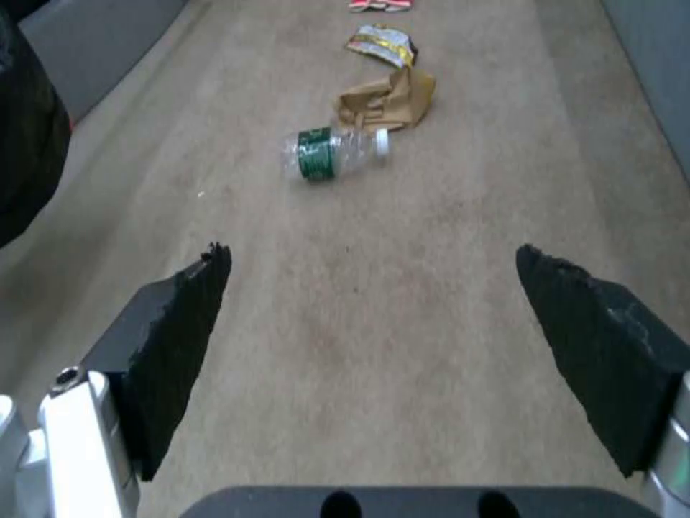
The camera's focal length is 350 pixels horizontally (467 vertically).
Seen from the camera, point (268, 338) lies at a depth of 46 cm.
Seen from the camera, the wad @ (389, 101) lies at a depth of 60 cm.
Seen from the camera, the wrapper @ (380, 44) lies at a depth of 76 cm.
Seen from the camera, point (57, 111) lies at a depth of 43 cm.
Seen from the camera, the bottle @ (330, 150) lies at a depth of 55 cm.
